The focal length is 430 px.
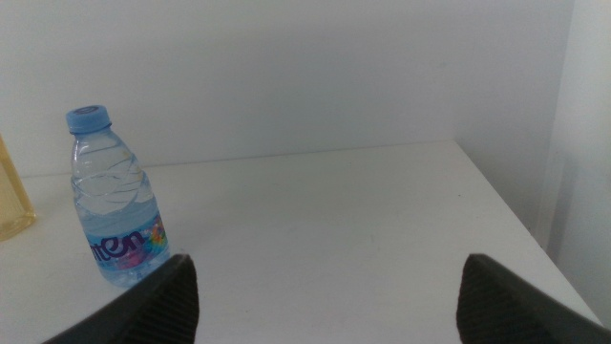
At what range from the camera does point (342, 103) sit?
2.039ft

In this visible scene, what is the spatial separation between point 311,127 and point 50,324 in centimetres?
40.5

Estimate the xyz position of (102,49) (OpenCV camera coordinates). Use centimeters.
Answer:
(-26.4, -16.8, 58.1)

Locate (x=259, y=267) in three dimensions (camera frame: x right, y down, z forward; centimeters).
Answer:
(-3.8, 8.9, 41.2)

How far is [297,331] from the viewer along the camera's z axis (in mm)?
336

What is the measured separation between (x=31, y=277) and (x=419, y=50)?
0.53 m

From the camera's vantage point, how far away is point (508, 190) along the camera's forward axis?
2.266 ft

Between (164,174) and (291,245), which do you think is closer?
(291,245)

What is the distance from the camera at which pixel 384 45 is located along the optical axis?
1.922 ft

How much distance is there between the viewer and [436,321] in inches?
13.10

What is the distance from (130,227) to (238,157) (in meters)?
0.29

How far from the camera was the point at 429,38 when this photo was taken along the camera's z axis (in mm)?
583

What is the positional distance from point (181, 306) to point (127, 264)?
0.31m

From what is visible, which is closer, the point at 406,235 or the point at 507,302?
the point at 507,302

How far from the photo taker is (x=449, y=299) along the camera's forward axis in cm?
35.2

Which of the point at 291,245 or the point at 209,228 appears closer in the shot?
the point at 291,245

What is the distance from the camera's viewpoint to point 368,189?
53.5 centimetres

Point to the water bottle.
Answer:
(117, 206)
